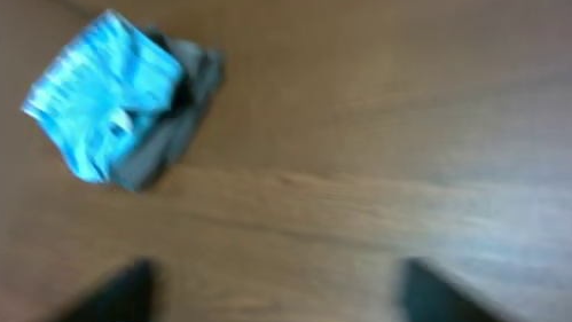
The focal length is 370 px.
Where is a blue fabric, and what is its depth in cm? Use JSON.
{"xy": [111, 77], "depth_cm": 58.4}
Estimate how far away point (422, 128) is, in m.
0.429
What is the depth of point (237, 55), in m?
0.637
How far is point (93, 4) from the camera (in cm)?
87.4
